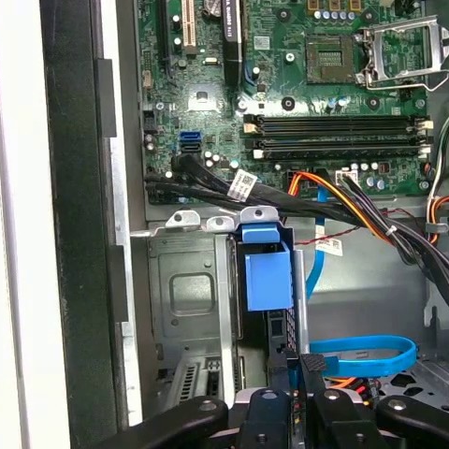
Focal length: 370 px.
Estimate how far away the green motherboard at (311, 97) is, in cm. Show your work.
Physical size ~ 24.5 cm
Edge pixels: (141, 97), (426, 97)
Apparent size = 426 - 141 = 285 px
Distance from the camera = focal length * physical size / apparent size = 370 * 24.5 / 285 = 31.8 cm
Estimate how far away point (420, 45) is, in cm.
32.4
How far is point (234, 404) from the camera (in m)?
0.115
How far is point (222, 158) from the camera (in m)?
0.306
